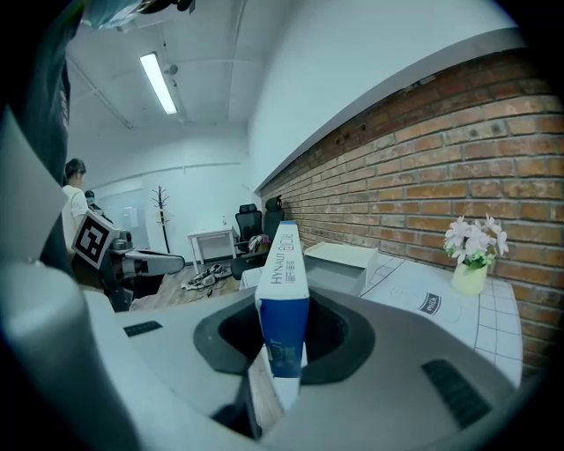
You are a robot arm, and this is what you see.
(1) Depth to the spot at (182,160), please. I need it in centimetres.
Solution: 239
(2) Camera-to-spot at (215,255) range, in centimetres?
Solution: 274
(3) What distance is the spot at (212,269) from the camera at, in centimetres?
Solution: 197
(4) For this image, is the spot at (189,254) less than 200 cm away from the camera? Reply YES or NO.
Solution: NO
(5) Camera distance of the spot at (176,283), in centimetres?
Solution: 178
